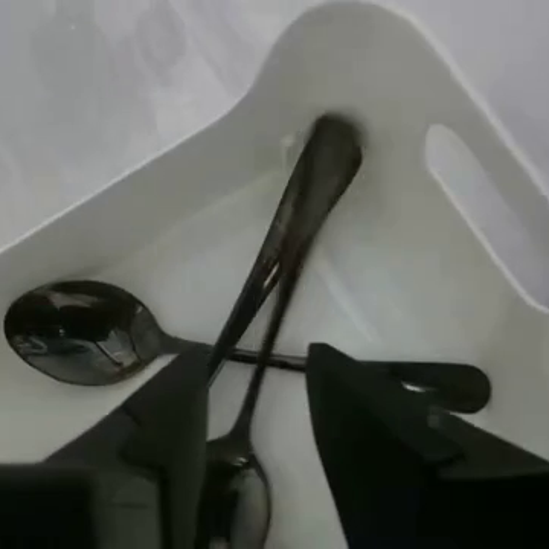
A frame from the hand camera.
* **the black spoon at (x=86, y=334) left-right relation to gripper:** left
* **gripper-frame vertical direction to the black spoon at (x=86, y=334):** down
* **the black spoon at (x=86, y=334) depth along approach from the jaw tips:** 0.057 m
